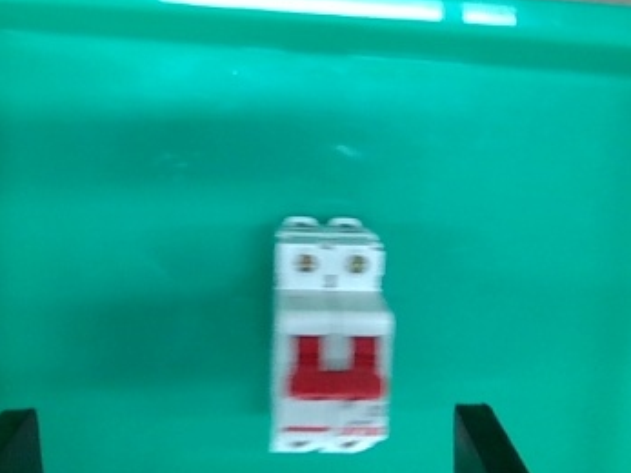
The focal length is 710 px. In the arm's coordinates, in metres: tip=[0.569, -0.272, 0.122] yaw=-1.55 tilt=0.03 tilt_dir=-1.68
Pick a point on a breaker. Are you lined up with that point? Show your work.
Breaker: at (331, 315)
Where the gripper would land: (253, 274)
Error right in the image ≈ 0.026 m
Error up in the image ≈ 0.002 m
Image right, in the arm's axes = (cos(yaw), sin(yaw)) = (cos(-1.55), sin(-1.55)) = (0.021, -1.000)
Image up, in the arm's axes = (-sin(yaw), cos(yaw)) = (1.000, 0.021)
Move = error right · image right + error up · image up = 0.026 · (0.021, -1.000) + 0.002 · (1.000, 0.021) = (0.003, -0.026) m
New position = tip + move = (0.569, -0.272) + (0.003, -0.026) = (0.572, -0.298) m
Distance to move = √(0.003² + (-0.026)²) = 0.026 m
Lined up (within 0.02 m)? 0.026 ≥ 0.02, so no
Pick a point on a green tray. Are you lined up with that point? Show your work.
Green tray: at (93, 140)
Where the gripper would land: (253, 274)
Error right in the image ≈ -0.061 m
Error up in the image ≈ 0.055 m
Image right, in the arm's axes = (cos(yaw), sin(yaw)) = (cos(-1.55), sin(-1.55)) = (0.021, -1.000)
Image up, in the arm's axes = (-sin(yaw), cos(yaw)) = (1.000, 0.021)
Move = error right · image right + error up · image up = -0.061 · (0.021, -1.000) + 0.055 · (1.000, 0.021) = (0.054, 0.062) m
New position = tip + move = (0.569, -0.272) + (0.054, 0.062) = (0.623, -0.210) m
Distance to move = √(0.054² + 0.062²) = 0.082 m
Lined up (within 0.02 m)? 0.082 ≥ 0.02, so no
